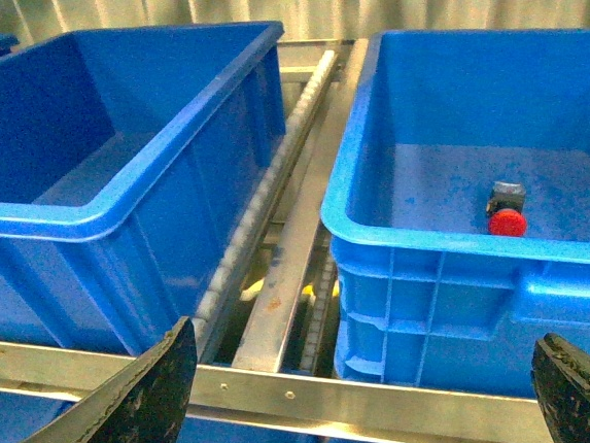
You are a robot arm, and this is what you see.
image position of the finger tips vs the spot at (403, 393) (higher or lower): higher
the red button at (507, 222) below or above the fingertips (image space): above
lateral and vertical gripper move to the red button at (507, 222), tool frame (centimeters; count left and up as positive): [-18.4, -12.6]
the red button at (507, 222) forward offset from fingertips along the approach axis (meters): 0.327
